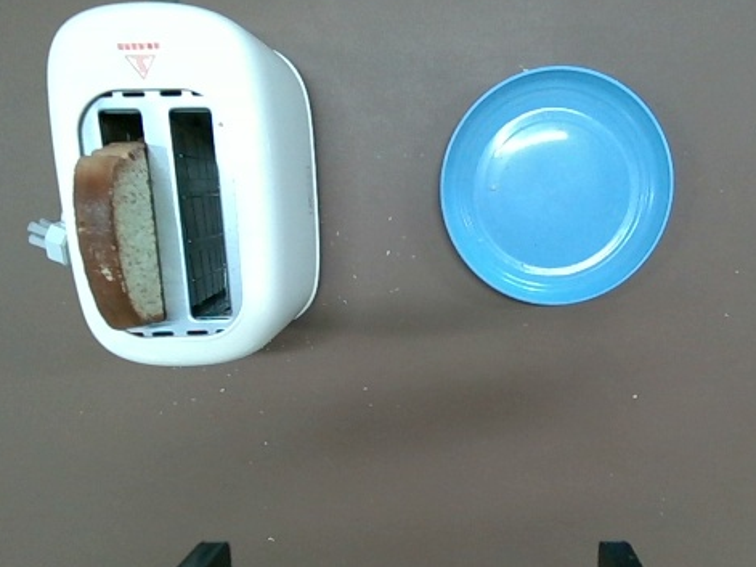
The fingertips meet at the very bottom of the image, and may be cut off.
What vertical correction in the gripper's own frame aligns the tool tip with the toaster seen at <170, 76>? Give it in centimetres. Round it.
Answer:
up: 19
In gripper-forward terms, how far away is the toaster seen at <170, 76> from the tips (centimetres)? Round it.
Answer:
22
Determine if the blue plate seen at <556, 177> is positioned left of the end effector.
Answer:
no
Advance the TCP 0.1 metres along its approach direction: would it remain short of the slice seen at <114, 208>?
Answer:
yes
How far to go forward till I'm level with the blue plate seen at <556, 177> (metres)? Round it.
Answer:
0.39
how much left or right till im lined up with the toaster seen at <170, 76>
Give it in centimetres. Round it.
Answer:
left: 16
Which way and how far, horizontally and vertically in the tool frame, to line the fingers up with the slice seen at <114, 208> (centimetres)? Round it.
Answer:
left: 17, up: 11
